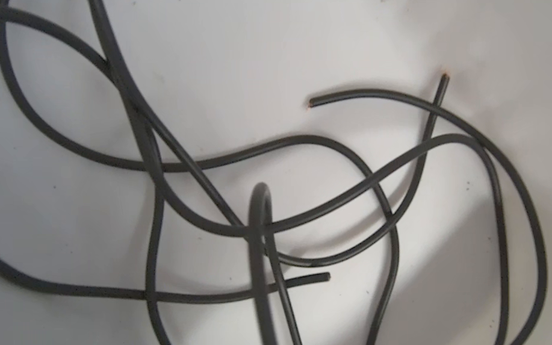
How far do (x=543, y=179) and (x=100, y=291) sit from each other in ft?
0.522

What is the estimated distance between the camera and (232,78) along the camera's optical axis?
144mm

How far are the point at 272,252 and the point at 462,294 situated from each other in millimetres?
76

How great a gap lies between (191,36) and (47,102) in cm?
5.2

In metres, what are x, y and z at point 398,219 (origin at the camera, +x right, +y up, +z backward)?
(0.047, -0.017, -0.149)

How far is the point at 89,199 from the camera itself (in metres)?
0.142

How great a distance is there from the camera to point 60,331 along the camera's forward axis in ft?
0.451

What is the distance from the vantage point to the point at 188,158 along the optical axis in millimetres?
141

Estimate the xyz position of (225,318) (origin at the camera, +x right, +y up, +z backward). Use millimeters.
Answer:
(-17, -50, -144)

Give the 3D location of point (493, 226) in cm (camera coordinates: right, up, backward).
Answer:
(8.7, -2.0, -15.3)

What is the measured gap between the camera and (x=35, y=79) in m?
0.142

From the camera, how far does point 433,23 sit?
14.4cm

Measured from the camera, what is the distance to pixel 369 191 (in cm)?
15.0

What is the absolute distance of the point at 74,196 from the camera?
0.142 m

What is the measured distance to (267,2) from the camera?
0.147 metres

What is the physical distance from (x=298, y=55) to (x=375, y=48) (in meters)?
0.029

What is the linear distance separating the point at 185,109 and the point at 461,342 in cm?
13.1
